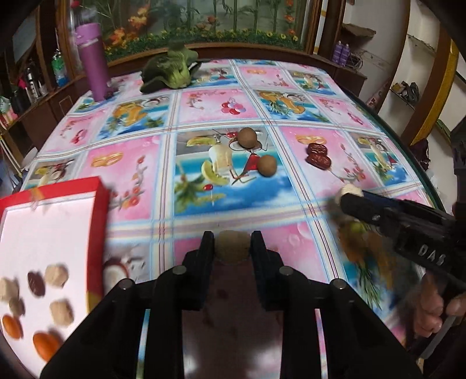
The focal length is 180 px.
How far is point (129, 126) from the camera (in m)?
0.230
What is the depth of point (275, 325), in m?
0.101
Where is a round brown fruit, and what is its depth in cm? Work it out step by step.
Location: (233, 249)
Edge pixels: (231, 264), (233, 230)
Apparent size = √((233 - 231)² + (264 - 230)²) = 34 px
True size ≈ 2.2 cm
Distance from the camera = focal length · true size / apparent size = 180 · 2.2 / 34 = 11.6 cm
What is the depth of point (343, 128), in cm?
26.3
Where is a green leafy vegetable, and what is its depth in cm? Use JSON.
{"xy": [170, 70], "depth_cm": 26.8}
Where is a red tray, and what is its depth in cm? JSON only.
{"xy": [100, 222], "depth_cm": 12.9}
